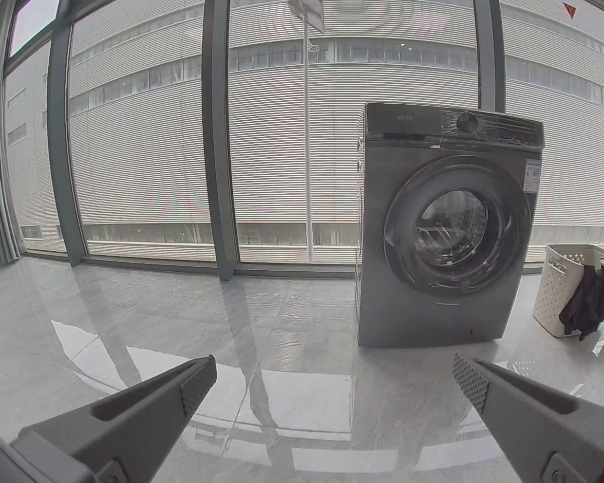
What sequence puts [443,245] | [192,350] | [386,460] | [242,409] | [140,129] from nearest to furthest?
[386,460] → [242,409] → [443,245] → [192,350] → [140,129]

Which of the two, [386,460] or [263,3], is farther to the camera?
[263,3]

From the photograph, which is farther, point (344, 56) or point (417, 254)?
point (344, 56)

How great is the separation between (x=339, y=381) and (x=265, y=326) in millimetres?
424

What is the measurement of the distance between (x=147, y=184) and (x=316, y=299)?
130.5 cm

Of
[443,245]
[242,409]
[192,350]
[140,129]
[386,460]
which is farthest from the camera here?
[140,129]

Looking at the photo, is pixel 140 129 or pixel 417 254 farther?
pixel 140 129

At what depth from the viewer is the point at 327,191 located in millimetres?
1368

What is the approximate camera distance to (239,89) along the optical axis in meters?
1.257

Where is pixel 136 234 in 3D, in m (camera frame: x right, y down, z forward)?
(-1.194, -0.039, 1.663)

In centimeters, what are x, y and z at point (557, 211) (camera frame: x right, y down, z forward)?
(166.1, -18.3, 115.4)

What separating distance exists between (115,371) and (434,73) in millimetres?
1981

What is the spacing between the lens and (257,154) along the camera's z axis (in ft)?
4.475

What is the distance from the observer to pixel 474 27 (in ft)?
2.984

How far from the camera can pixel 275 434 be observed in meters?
0.595

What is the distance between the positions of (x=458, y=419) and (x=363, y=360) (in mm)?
371

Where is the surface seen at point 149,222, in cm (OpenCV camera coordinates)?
(-104.9, -12.1, 161.0)

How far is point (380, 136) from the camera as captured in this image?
2.067ft

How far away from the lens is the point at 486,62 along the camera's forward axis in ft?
2.981

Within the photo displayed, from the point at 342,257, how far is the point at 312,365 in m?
0.755

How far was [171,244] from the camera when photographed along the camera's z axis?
5.367ft

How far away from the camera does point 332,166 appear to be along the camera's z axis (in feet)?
4.327

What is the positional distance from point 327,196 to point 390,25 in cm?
100.8
